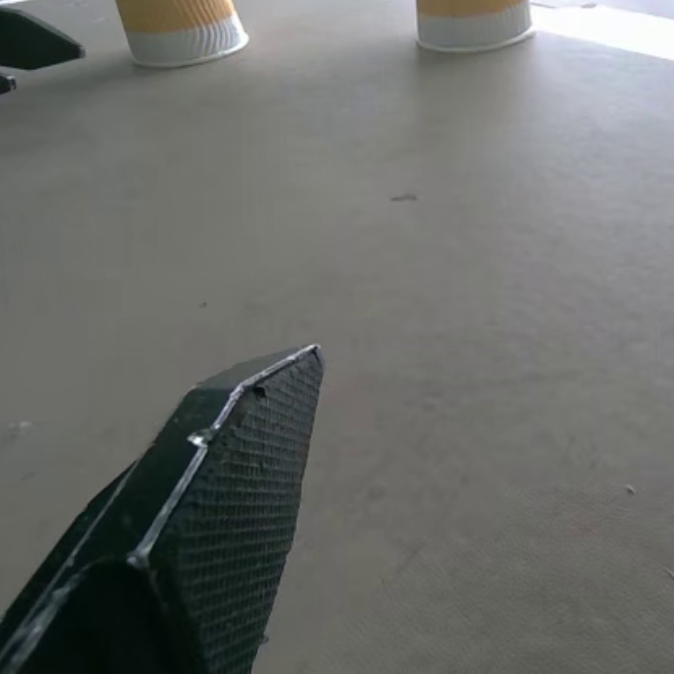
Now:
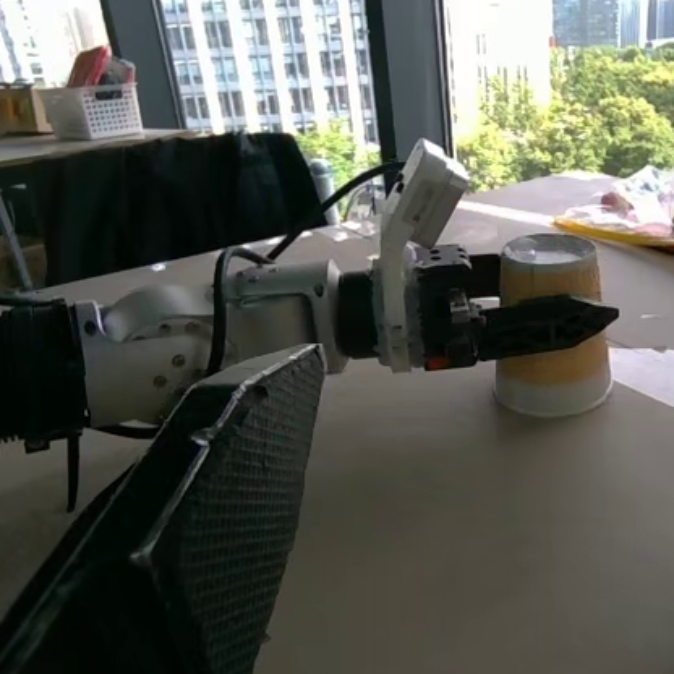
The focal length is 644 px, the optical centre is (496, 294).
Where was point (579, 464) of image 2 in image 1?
[493, 78]
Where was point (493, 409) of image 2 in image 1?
[415, 52]
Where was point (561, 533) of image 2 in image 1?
[467, 117]
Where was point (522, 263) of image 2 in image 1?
out of view
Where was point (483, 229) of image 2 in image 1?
out of view
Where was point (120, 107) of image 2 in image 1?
out of view
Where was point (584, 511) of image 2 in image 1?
[491, 104]
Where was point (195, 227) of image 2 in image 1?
out of view
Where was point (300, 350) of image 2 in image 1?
on the gripper
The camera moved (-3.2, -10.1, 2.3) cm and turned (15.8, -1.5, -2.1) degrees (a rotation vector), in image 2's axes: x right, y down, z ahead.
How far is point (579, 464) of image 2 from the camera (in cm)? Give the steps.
Match in image 1: (493, 78)
Lens distortion: small
Corrected for the turn = (493, 78) rotated by (-15.8, 1.5, 2.1) degrees = (514, 263)
Parallax in y = 263 - 464 = -201 px
Pixels from centre = 263 - 294 = -31 px
Depth = (focal length * move down - pixels from centre * move ahead) / parallax = (644 * (-10.1) - (-31) * 2.3) / (-201) = (-6504.4 - (-71.3)) / (-201) = -6433.1 / (-201) = 32.0 cm
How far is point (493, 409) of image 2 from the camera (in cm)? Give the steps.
Match in image 1: (415, 52)
Lens distortion: small
Corrected for the turn = (415, 52) rotated by (-15.8, 1.5, 2.1) degrees = (442, 238)
Parallax in y = 238 - 409 = -171 px
Pixels from centre = 238 - 294 = -56 px
Depth = (focal length * move down - pixels from centre * move ahead) / parallax = (644 * (-10.1) - (-56) * 2.3) / (-171) = (-6504.4 - (-128.8)) / (-171) = -6375.6 / (-171) = 37.3 cm
